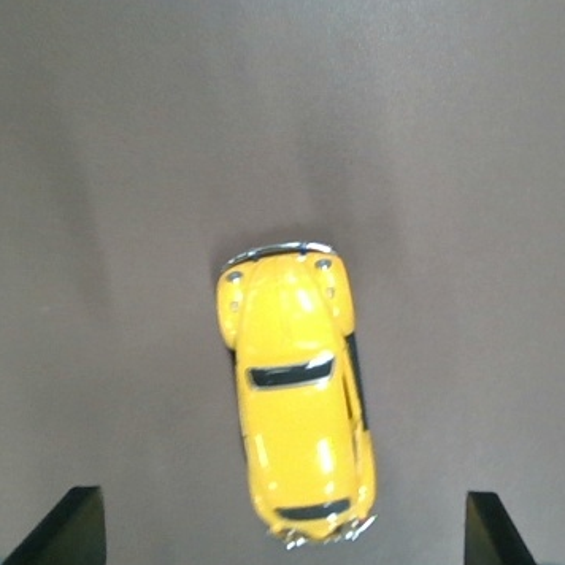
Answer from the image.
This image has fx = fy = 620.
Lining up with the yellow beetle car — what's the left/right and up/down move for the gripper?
left by 0.3 centimetres, up by 4.5 centimetres
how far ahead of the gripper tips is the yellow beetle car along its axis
about 4.5 centimetres
